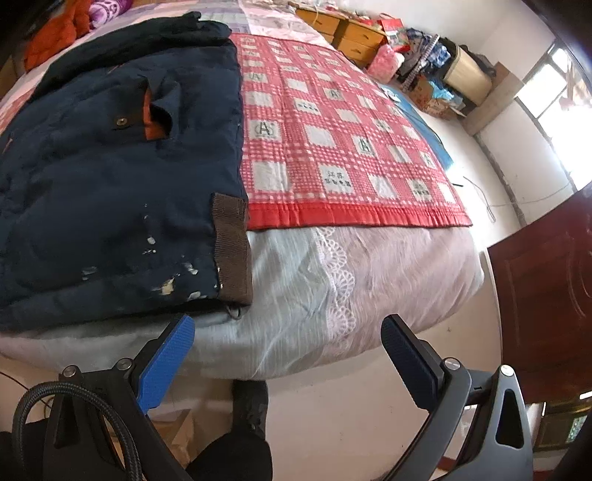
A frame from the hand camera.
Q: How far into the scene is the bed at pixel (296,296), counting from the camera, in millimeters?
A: 191
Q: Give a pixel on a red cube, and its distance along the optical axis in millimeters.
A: not visible
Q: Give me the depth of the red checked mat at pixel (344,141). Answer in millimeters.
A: 295
